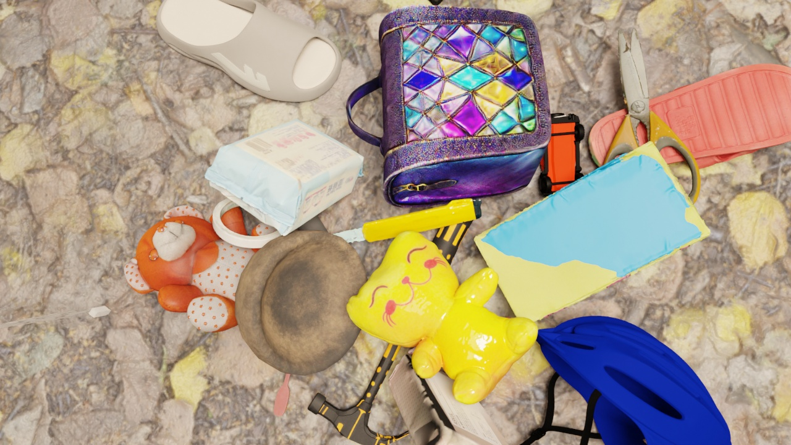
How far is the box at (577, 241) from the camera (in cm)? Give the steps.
Edge pixels: (498, 285), (681, 185)
Real span ≈ 23.6 cm
Apparent span = sqrt((681 - 498)^2 + (285 - 185)^2) = 209 px
Focal length ≈ 570 px
Distance from the camera = focal length * real span / apparent span = 570 * 23.6 / 209 = 64.4 cm
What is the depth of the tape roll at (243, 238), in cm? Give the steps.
Edge pixels: (213, 209), (265, 244)
Real span ≈ 7.6 cm
Apparent span = sqrt((265 - 213)^2 + (244 - 209)^2) = 63 px
Distance from the camera = focal length * real span / apparent span = 570 * 7.6 / 63 = 68.8 cm
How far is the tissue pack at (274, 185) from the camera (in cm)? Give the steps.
Edge pixels: (223, 146), (325, 209)
Real span ≈ 14.2 cm
Apparent span = sqrt((325 - 223)^2 + (209 - 146)^2) = 120 px
Distance from the camera = focal length * real span / apparent span = 570 * 14.2 / 120 = 67.5 cm
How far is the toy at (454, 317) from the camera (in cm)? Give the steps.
Edge pixels: (387, 248), (522, 355)
Real span ≈ 18.8 cm
Apparent span = sqrt((522 - 387)^2 + (355 - 248)^2) = 172 px
Distance from the camera = focal length * real span / apparent span = 570 * 18.8 / 172 = 62.3 cm
